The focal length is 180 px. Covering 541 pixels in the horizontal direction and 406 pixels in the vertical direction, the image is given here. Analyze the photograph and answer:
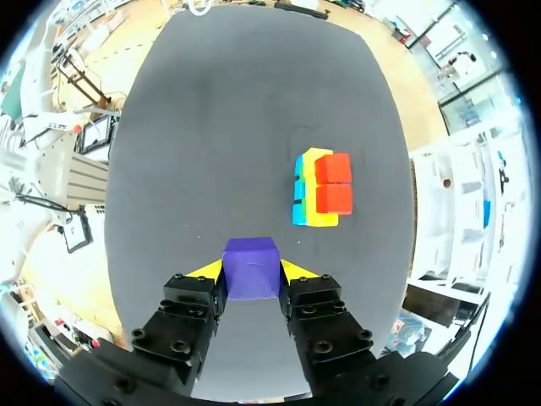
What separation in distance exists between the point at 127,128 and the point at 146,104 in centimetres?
6.1

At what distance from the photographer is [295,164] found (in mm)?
287

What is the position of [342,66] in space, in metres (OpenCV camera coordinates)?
(0.211, -0.334, 0.327)

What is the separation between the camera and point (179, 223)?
25.6 centimetres

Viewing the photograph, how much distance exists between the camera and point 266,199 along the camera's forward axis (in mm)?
276

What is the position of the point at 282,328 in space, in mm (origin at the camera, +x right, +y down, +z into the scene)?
(42, 238, 259)

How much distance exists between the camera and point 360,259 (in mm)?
289

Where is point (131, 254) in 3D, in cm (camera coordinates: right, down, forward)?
(-22.1, 9.8, 23.9)

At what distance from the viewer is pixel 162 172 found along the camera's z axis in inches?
10.17

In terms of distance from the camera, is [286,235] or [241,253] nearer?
[241,253]

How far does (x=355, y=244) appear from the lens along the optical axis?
28.9 cm

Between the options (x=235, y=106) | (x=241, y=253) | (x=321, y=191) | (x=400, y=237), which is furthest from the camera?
(x=400, y=237)

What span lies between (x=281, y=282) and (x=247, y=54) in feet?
1.369

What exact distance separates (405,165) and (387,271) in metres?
0.255

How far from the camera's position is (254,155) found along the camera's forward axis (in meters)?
0.280

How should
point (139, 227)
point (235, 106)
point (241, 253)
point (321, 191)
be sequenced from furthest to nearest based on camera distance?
point (235, 106) → point (139, 227) → point (321, 191) → point (241, 253)

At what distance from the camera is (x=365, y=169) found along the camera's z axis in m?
0.305

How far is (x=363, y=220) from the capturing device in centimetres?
29.5

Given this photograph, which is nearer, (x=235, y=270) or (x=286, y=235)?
(x=235, y=270)

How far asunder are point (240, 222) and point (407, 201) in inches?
14.96

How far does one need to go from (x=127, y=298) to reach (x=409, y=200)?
0.643 m

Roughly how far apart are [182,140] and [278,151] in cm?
16.1

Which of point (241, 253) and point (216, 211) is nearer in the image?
point (241, 253)
